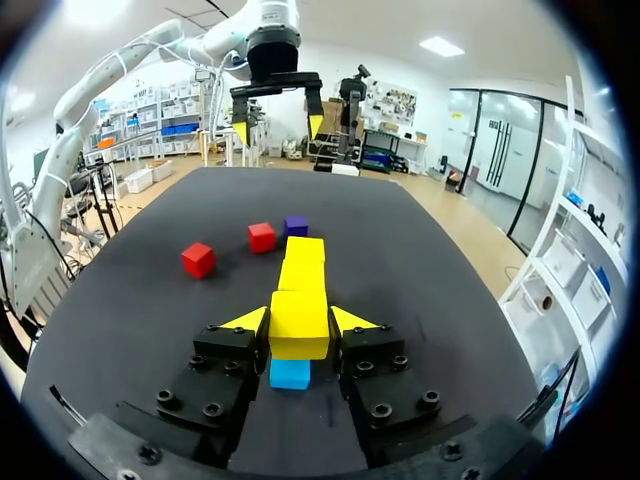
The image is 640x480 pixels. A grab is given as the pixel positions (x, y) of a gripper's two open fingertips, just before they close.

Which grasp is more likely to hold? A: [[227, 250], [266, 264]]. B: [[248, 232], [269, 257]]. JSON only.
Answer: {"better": "B", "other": "misses"}

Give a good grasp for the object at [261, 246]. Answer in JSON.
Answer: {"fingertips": [[243, 246], [278, 239]]}

